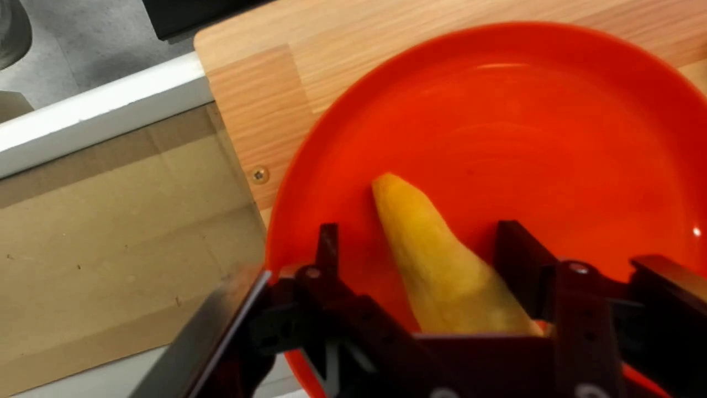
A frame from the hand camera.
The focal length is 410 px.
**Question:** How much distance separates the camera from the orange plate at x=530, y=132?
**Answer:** The camera is 15.8 cm from the orange plate at x=530, y=132.

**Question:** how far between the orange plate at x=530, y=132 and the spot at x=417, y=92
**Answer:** Roughly 4.7 cm.

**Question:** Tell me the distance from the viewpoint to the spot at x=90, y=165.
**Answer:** I'd estimate 27.1 cm.

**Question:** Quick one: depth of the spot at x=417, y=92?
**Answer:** About 15.8 cm.

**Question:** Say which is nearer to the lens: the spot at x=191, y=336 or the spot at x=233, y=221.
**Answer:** That would be the spot at x=191, y=336.

